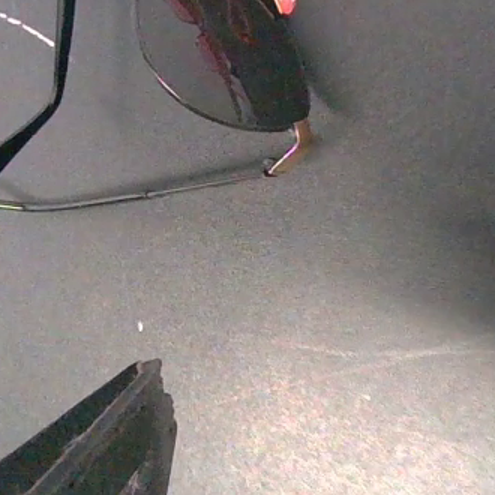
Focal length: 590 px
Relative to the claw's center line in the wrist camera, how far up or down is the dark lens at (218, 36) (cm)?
4.2 cm up
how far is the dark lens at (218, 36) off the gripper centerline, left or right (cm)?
3.1 cm to the left
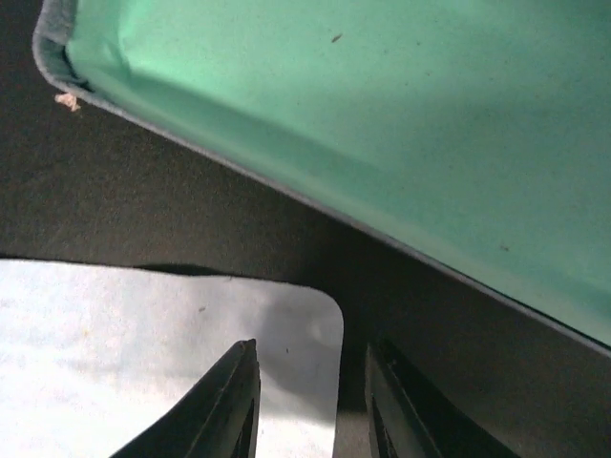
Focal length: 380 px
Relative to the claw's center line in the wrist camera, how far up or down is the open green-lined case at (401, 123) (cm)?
5.5 cm up
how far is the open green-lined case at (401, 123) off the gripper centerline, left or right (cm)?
2.1 cm to the right
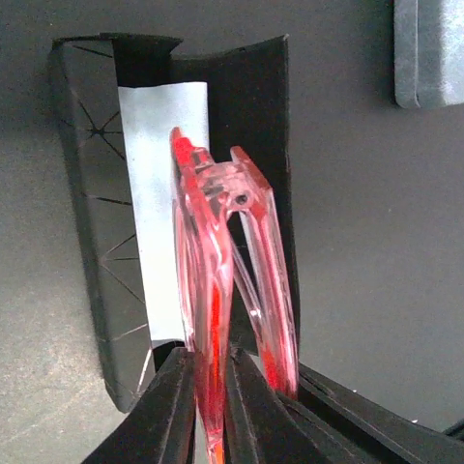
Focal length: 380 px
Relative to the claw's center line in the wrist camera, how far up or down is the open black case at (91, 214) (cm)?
1.2 cm up
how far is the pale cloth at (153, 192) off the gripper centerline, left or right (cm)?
2.9 cm to the left
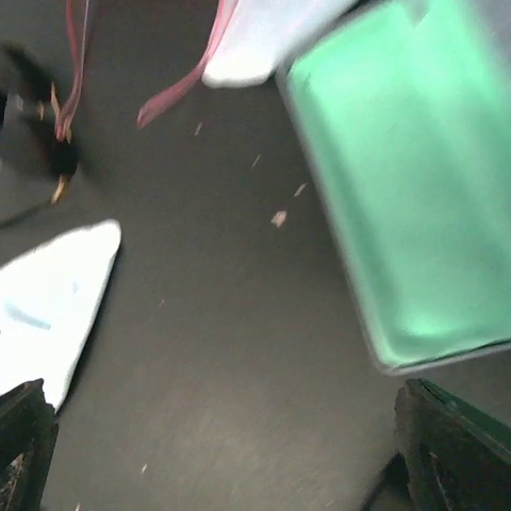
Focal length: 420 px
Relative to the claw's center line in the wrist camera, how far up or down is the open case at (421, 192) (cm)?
1.6 cm up
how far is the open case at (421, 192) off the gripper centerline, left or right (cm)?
8.9 cm to the right
